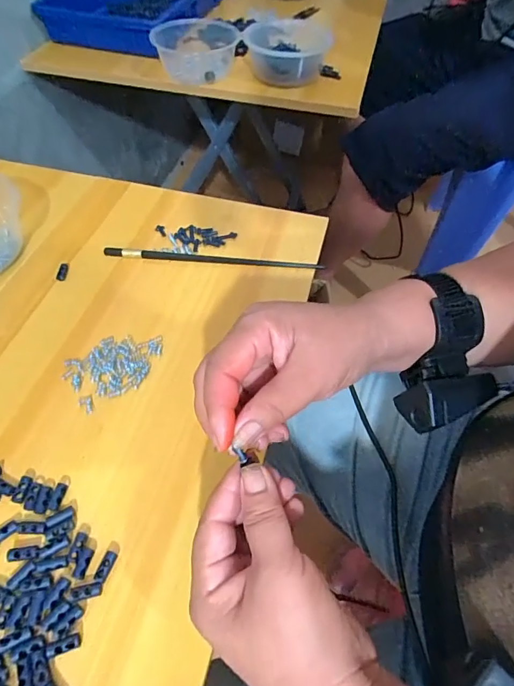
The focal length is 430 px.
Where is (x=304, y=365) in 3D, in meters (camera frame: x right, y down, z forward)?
(0.025, 0.012, 0.230)

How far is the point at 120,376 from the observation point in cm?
36.5

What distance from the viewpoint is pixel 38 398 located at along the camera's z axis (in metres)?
0.351

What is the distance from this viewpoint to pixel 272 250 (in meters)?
0.469

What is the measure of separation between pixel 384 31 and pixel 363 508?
91.5 cm

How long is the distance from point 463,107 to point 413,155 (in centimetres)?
9.2

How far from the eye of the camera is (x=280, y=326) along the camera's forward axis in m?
0.240

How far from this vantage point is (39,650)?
0.819 feet

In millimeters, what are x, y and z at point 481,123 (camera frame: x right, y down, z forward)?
(349, -340, 668)

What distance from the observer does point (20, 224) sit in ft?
1.507

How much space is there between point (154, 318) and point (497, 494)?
1.004ft

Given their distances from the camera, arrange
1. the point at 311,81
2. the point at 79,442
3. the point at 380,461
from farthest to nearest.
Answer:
1. the point at 311,81
2. the point at 380,461
3. the point at 79,442

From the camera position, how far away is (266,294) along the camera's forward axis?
0.432 m

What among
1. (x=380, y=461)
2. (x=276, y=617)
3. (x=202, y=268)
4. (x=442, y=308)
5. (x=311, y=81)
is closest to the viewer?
(x=276, y=617)

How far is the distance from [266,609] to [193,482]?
138mm

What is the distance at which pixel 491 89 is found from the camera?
0.643m

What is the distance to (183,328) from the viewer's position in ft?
1.321

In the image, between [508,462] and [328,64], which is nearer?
[508,462]

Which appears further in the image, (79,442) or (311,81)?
(311,81)

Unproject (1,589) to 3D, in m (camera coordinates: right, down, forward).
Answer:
(-0.159, 0.153, 0.268)

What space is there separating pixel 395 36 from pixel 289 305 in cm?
84.5

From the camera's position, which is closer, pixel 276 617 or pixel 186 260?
pixel 276 617

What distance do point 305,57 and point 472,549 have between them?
70.0 cm
